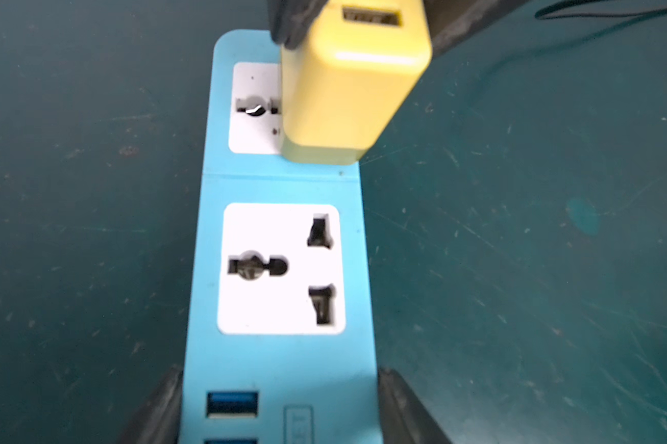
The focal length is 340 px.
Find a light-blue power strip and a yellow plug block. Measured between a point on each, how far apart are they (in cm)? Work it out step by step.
Light-blue power strip: pixel (278, 432), depth ≈ 7.5 cm
Yellow plug block: pixel (360, 60), depth ≈ 6.6 cm
Difference in the image plane ≈ 7.5 cm
Depth difference = 7.5 − 6.6 = 0.9 cm
Straight-line distance = √(difference in the image plane² + depth difference²) = √(7.5² + 0.9²) = 7.6 cm
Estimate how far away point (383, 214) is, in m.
0.13
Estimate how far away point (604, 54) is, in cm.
16.6
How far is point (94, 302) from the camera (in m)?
0.12
